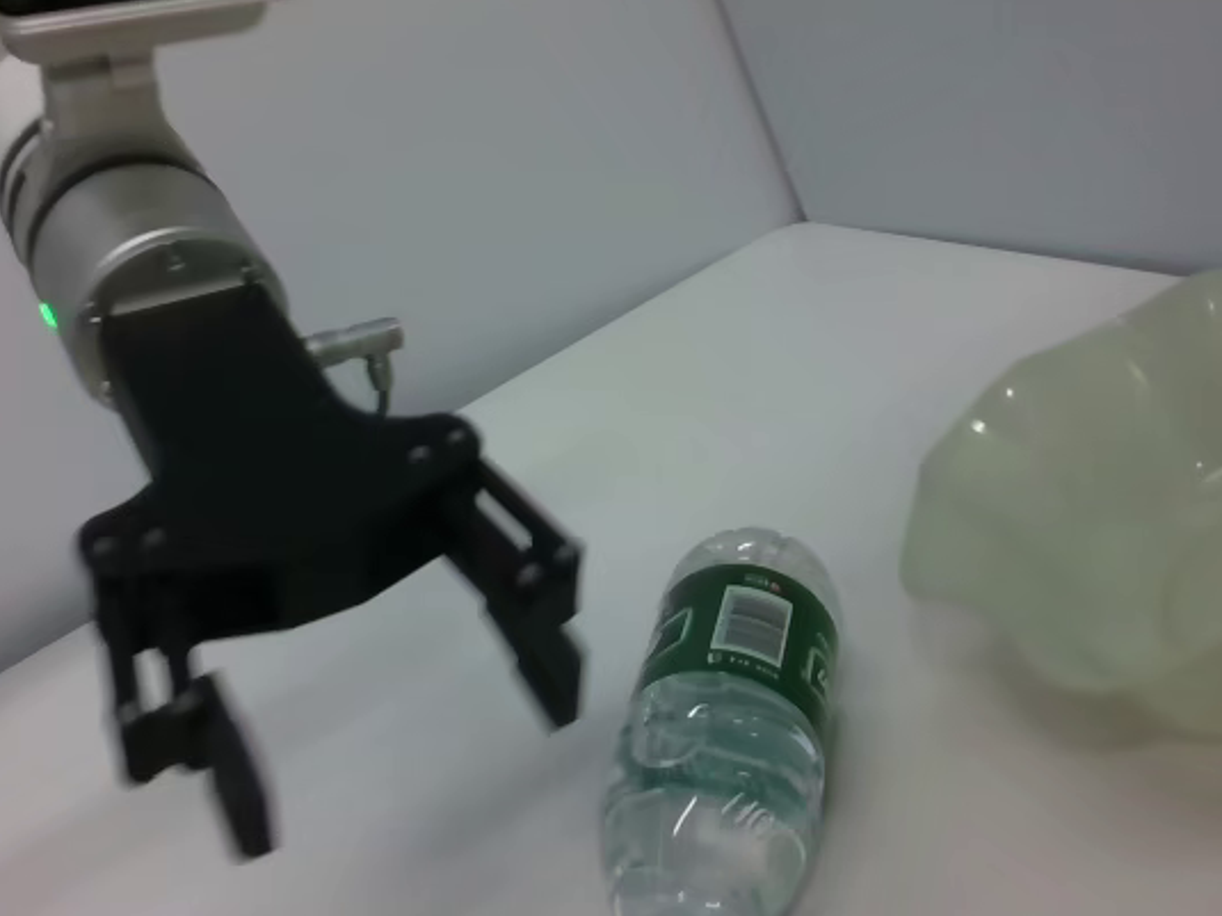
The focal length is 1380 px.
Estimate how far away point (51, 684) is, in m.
0.75
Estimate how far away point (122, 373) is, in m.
0.32
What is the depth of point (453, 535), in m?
0.32
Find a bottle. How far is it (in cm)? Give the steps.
Location: (720, 736)
Opposite edges: (618, 742), (825, 766)
Apparent size = √((825 - 618)² + (766 - 742)²) = 208 px
Actual size ≈ 5.8 cm
Depth = focal length × actual size / apparent size = 1380 × 5.8 / 208 = 38.5 cm
